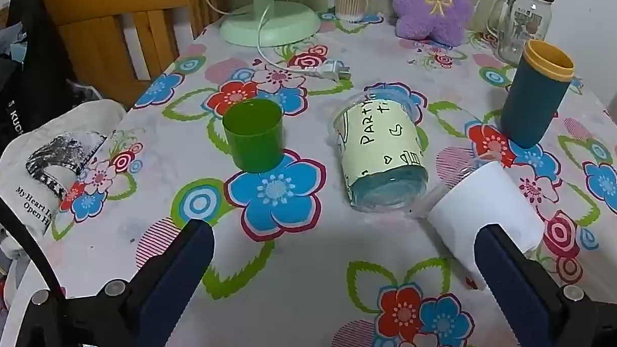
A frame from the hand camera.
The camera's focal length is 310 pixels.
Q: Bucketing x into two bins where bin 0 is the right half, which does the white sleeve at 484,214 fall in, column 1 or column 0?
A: Column 0
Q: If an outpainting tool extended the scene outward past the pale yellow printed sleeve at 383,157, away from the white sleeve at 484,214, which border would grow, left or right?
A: Left
